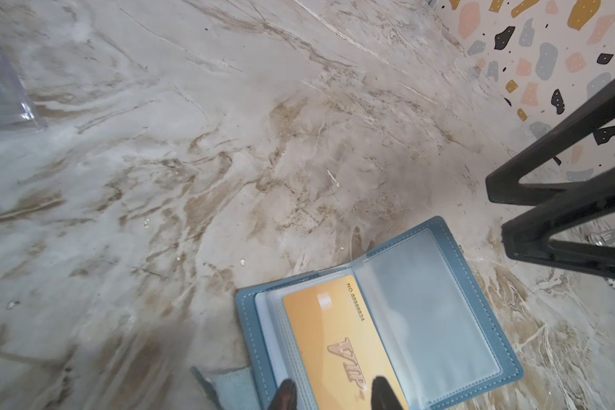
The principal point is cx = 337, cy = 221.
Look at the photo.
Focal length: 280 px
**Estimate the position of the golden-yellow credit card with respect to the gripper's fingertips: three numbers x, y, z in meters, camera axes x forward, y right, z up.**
0.077, 0.005, -0.011

